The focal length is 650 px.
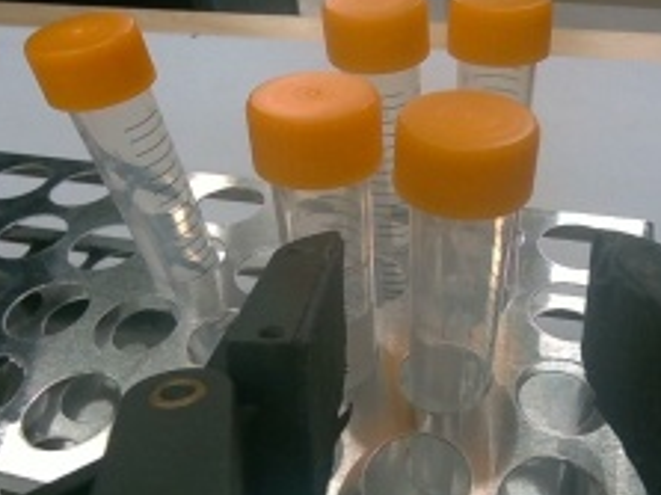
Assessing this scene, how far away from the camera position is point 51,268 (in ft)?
0.555

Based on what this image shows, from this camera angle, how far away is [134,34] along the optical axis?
0.130 metres

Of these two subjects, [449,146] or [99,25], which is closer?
[449,146]

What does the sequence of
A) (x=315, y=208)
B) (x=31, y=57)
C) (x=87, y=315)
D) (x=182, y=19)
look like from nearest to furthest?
(x=315, y=208) → (x=31, y=57) → (x=87, y=315) → (x=182, y=19)

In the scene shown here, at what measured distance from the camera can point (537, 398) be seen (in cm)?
11.8

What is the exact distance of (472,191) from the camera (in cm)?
9.1

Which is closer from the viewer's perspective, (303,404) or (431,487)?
(303,404)

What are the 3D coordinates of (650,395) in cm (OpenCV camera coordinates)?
(4.1, 1.9, 7.6)

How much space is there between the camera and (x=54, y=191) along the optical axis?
0.654 feet

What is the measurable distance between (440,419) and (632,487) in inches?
1.40

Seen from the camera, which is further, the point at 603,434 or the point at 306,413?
the point at 603,434

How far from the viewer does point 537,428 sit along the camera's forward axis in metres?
0.112

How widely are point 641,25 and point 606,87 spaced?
1.695 meters

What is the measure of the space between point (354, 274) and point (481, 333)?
2.6 cm

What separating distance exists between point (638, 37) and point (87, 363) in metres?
0.469

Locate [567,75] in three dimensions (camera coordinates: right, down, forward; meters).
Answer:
(0.147, -0.107, 0.391)

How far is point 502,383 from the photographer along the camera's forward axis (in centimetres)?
12.2

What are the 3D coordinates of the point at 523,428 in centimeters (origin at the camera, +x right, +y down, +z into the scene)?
(3.5, 3.3, 11.3)

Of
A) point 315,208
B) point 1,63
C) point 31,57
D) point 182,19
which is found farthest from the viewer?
point 182,19

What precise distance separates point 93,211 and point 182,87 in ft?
0.860

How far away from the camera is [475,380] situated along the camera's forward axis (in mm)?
116

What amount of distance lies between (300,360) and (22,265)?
0.122 meters

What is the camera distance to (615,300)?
87 millimetres
